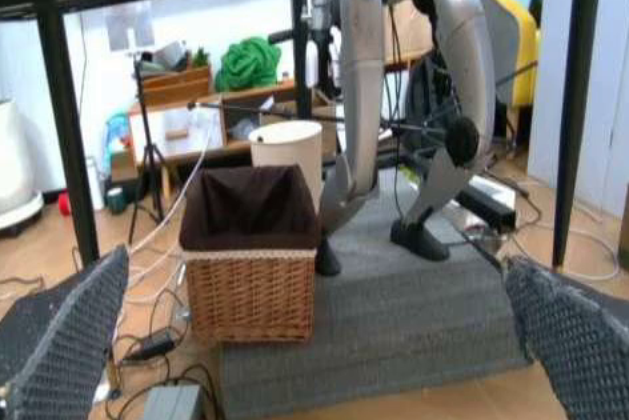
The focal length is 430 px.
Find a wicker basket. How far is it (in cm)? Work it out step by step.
Location: (249, 295)
Endpoints: (189, 295), (313, 295)
Apparent span = 313 − 189 = 124 px
Physical span ≈ 28.6 cm
Distance from the camera = focal length × physical span / apparent span = 430 × 28.6 / 124 = 99.2 cm
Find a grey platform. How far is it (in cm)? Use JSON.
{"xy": [407, 322], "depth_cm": 105.0}
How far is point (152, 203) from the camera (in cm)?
231.0
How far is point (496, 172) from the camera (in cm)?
204.9
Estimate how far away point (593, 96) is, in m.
1.63
